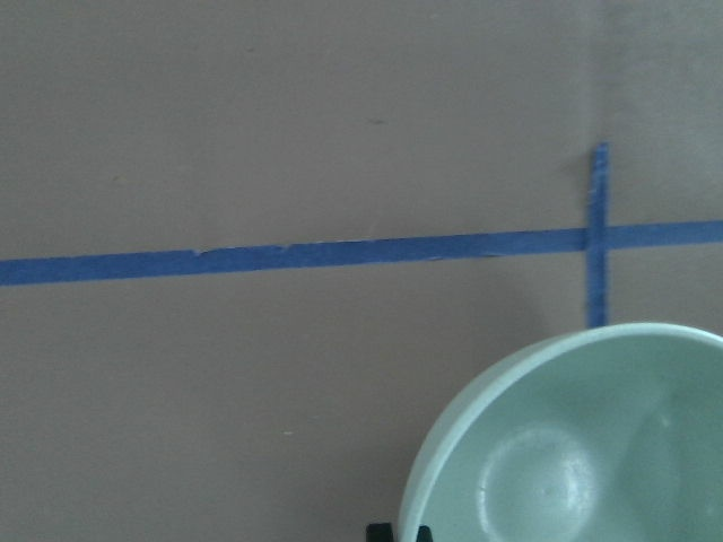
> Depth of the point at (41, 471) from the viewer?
20.3 centimetres
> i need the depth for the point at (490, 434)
20.1 centimetres
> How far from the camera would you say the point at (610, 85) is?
22.4 centimetres
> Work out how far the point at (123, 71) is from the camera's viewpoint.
20.1 centimetres
